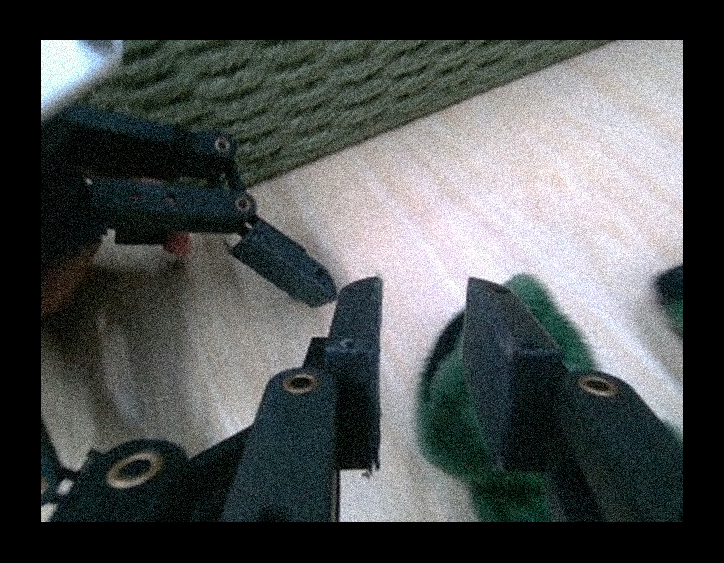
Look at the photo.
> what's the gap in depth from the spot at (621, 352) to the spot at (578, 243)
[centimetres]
2.7 cm
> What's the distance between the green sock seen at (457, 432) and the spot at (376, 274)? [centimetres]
7.5 cm
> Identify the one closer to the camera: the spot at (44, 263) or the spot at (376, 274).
the spot at (44, 263)
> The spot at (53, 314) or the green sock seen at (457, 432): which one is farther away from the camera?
the spot at (53, 314)
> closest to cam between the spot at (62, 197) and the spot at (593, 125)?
the spot at (62, 197)
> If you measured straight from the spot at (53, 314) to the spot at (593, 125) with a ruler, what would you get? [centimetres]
27.6 cm
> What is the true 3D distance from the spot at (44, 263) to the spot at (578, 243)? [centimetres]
19.0 cm
